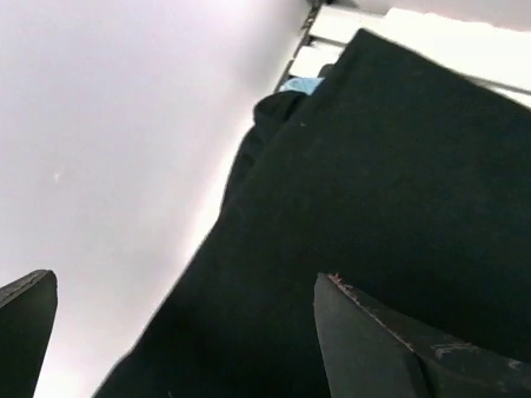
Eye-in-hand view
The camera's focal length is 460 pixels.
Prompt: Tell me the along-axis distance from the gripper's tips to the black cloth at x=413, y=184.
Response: 4.9cm

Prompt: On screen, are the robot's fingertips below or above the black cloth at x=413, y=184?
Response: below

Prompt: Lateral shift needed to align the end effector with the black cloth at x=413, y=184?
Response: right by 9.0cm

